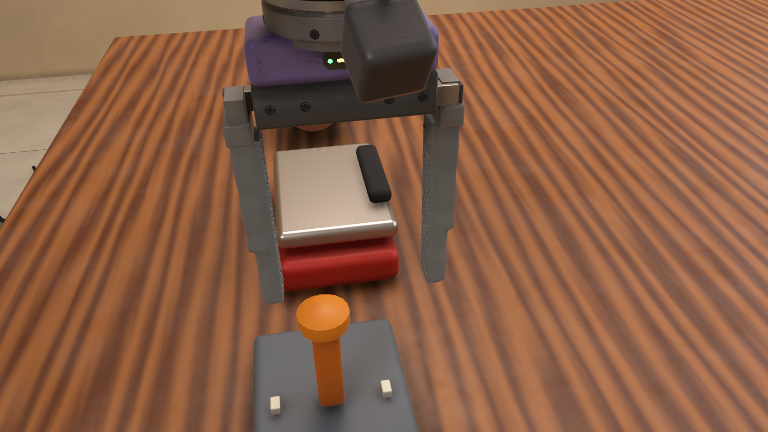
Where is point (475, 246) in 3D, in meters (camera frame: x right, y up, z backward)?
(0.083, -0.028, -0.553)

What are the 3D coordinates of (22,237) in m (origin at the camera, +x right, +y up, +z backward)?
(-0.342, -0.020, -0.578)

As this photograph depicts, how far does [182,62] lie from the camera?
961 mm

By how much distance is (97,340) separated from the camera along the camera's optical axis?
465 mm

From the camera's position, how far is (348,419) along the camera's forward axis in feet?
1.230

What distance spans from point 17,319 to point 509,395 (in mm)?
385

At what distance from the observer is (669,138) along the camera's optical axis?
71.9 centimetres

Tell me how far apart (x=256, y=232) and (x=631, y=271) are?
35.0 centimetres

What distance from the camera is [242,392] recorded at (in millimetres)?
421

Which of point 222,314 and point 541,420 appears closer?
point 541,420

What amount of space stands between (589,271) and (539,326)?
0.086 meters

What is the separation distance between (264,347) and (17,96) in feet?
9.550

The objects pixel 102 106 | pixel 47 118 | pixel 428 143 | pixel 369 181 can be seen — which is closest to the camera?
pixel 428 143

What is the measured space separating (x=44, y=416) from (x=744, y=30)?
1144 mm

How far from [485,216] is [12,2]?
297.1cm

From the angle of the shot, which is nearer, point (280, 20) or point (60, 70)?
point (280, 20)

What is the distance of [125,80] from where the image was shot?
2.963 feet

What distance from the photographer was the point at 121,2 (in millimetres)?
2842

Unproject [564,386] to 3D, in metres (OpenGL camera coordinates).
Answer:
(0.124, -0.117, -0.420)

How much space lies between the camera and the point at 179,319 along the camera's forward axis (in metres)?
0.482

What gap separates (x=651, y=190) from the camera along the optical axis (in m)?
0.626

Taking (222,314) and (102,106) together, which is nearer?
(222,314)

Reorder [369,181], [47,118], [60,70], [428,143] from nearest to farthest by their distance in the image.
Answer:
1. [428,143]
2. [369,181]
3. [47,118]
4. [60,70]
